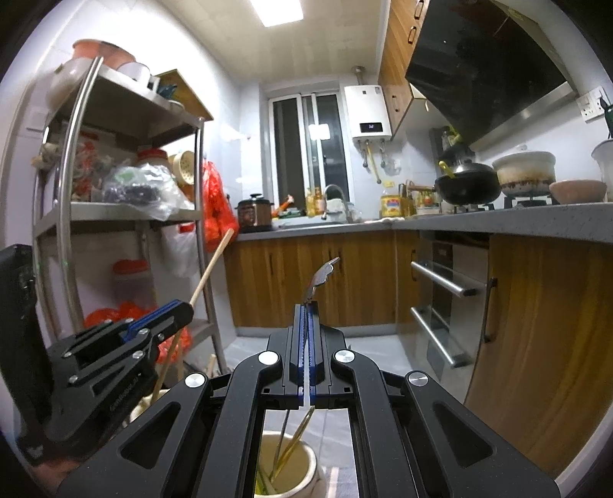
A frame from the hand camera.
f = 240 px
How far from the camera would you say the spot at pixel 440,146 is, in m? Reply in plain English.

Roughly 1.47 m.

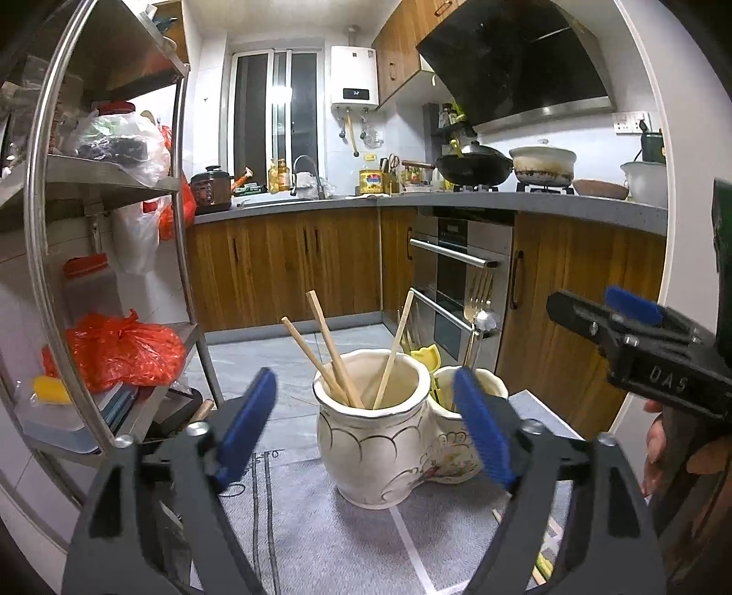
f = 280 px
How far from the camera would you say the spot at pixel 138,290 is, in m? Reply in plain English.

Roughly 0.90 m.

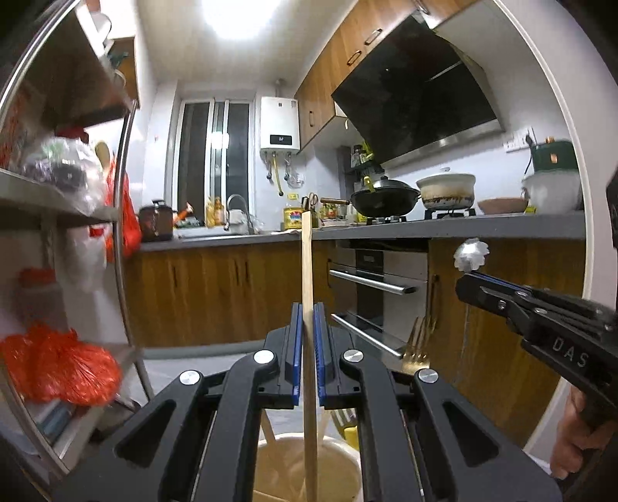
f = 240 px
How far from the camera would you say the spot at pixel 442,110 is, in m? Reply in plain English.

Roughly 0.84 m.

